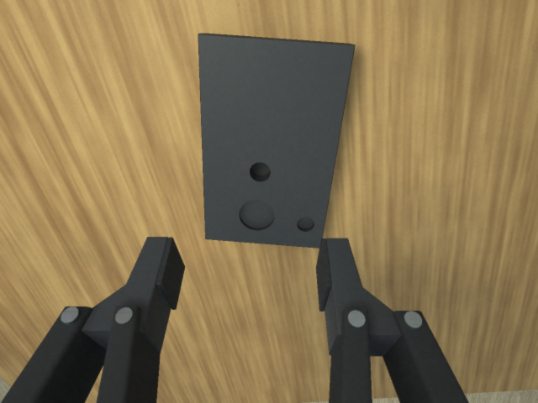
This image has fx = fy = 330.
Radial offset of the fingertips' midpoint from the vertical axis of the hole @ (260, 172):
0.2 cm
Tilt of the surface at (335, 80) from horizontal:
0°
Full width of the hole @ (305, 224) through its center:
1.1 cm
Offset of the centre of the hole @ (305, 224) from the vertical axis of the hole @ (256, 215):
3.0 cm
